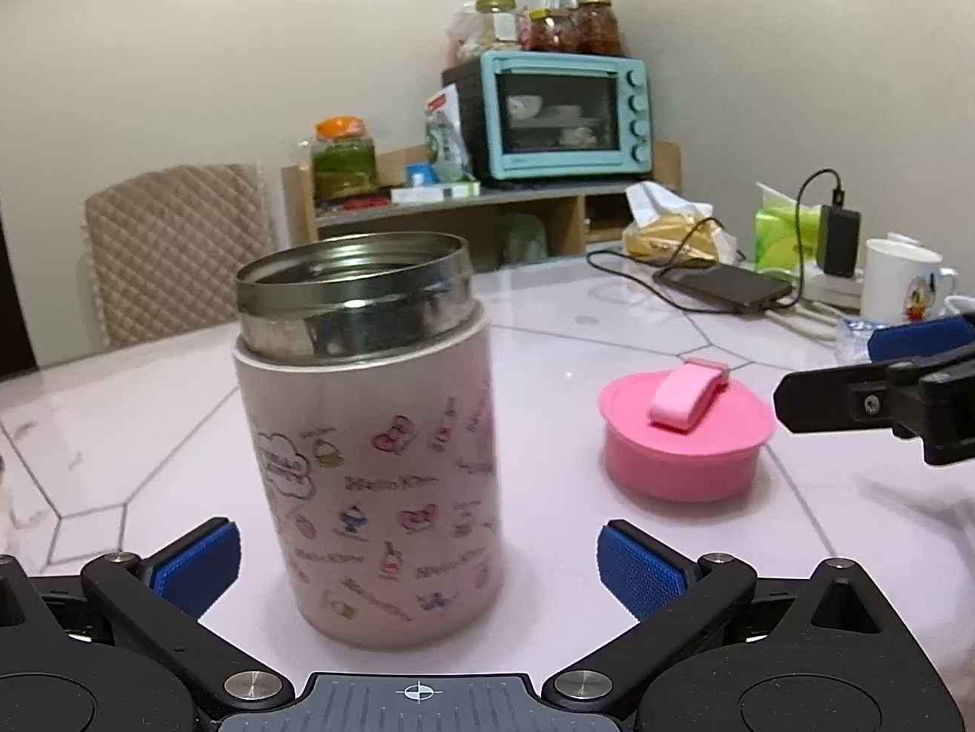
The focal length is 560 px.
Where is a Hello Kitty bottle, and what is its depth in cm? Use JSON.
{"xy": [363, 361], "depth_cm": 15.1}
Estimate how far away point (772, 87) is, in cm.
84.9
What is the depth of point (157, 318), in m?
1.139
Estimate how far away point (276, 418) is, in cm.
16.1
